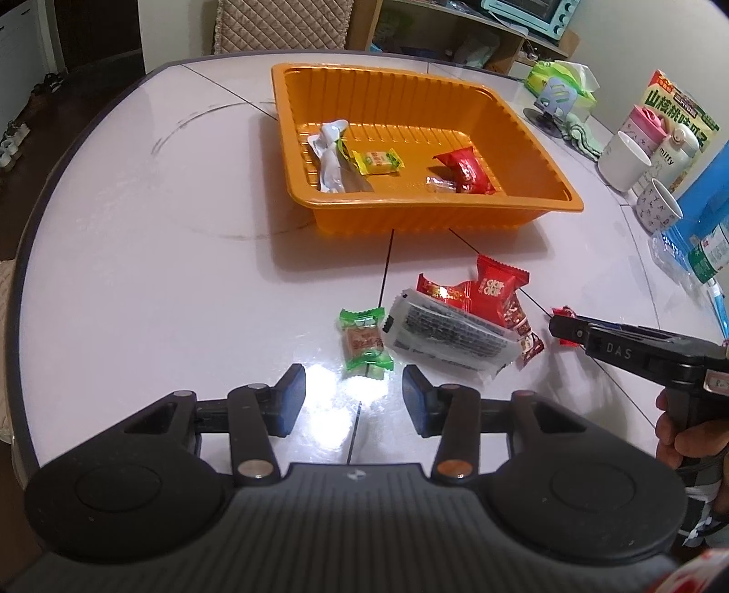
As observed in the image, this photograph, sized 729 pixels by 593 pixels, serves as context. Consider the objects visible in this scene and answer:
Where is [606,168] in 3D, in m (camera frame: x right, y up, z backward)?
(0.437, 0.211, -0.448)

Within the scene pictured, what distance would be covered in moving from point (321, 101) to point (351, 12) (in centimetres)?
85.7

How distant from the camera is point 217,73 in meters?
0.386

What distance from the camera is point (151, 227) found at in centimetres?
24.4

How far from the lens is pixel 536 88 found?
0.578 meters

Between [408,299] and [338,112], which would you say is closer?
[408,299]

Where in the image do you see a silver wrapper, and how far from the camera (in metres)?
[330,154], 0.284 metres

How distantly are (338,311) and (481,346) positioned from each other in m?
0.102

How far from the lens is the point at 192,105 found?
0.337 m

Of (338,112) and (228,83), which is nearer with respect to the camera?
(338,112)

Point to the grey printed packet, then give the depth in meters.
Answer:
(444,332), 0.206 meters

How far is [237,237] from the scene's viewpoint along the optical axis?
0.840 feet

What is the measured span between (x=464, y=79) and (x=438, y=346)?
1.815ft

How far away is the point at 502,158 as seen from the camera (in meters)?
0.352

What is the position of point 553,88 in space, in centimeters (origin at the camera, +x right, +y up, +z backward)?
(34.5, 35.2, -44.6)

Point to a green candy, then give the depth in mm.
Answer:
(363, 342), 216 mm

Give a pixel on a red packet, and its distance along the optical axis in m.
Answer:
(466, 171), 0.309 m

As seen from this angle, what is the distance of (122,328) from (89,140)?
0.271m

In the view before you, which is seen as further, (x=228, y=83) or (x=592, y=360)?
(x=228, y=83)

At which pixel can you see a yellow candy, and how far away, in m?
[377, 162], 0.309 m

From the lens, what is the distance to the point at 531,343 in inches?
9.71

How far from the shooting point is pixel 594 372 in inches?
10.22
